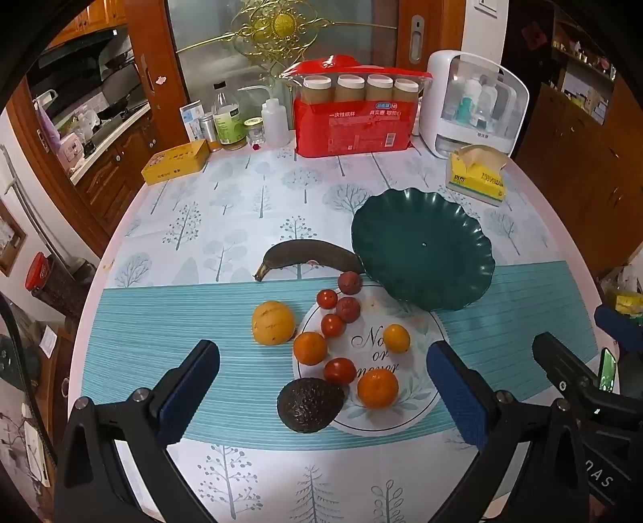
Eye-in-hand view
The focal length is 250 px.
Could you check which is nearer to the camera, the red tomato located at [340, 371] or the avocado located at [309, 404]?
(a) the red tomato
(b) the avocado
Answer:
b
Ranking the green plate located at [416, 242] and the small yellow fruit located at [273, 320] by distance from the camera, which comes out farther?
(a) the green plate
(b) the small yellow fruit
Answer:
a
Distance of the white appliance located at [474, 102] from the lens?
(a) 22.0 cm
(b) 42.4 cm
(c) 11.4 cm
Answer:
b
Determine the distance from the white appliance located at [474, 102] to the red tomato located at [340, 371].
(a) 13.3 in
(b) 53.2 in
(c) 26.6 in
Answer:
c
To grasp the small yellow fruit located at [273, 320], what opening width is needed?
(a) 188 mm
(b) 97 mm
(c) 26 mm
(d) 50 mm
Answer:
d
